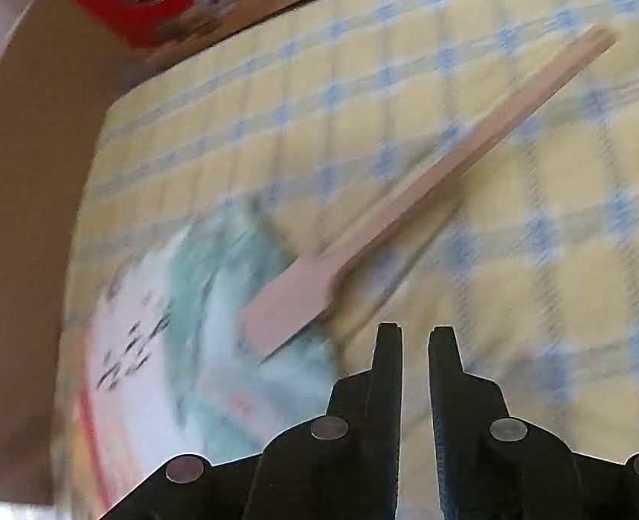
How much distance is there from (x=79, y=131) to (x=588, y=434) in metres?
0.379

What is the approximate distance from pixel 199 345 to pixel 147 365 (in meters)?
0.042

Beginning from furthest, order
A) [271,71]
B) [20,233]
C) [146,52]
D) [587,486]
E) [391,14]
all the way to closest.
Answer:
1. [146,52]
2. [20,233]
3. [271,71]
4. [391,14]
5. [587,486]

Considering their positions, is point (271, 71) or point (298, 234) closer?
point (298, 234)

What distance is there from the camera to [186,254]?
9.31 inches

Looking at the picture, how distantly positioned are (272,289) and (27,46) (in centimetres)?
28.8

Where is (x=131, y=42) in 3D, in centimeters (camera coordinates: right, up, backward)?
(-30.8, 32.2, -62.6)

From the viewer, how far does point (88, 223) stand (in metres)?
0.315

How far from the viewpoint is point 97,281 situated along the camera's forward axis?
285mm

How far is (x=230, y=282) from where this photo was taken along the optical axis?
8.33 inches

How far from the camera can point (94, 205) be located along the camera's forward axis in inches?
12.51

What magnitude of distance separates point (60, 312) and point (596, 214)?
1.081ft

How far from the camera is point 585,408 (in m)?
0.120

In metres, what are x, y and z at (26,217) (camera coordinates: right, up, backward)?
(-0.212, 0.024, -0.284)

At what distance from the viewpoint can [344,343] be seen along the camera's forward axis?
17.2 cm

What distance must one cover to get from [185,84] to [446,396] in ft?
0.925

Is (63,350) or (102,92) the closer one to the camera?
(63,350)

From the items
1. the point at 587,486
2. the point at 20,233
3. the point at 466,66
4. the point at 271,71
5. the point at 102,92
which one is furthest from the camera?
the point at 102,92

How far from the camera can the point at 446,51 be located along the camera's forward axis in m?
0.189

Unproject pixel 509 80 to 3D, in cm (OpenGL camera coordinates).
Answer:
(7.5, 7.2, -16.6)

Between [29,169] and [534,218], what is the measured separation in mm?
325

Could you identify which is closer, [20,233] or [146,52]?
[20,233]

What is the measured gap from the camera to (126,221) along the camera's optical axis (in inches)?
11.24
